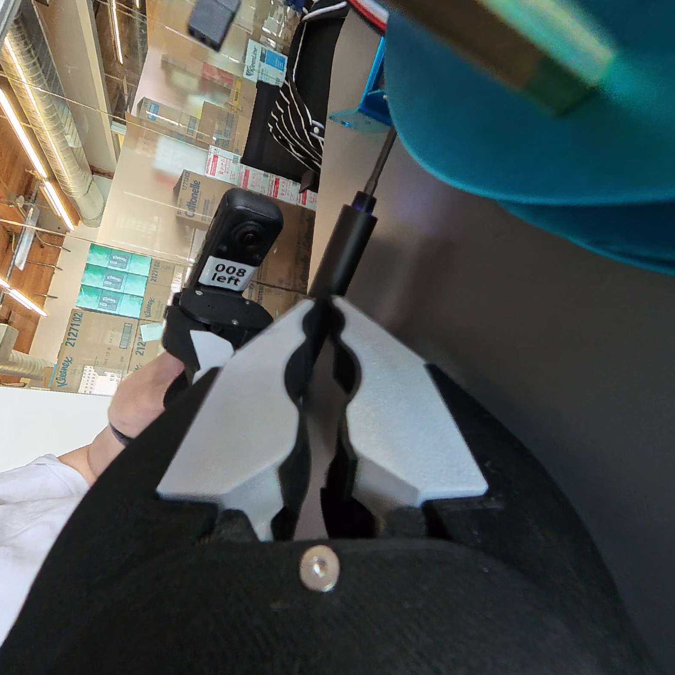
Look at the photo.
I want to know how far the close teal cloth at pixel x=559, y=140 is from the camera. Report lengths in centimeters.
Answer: 4.9
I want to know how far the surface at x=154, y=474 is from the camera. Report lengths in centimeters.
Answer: 6.7
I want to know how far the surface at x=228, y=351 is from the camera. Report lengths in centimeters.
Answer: 21.8
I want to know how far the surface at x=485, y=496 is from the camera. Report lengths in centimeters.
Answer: 6.6
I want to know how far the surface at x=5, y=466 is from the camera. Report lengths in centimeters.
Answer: 158.5
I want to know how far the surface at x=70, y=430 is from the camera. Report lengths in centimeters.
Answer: 171.9
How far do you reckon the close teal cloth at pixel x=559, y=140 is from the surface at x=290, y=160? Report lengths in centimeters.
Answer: 210.0
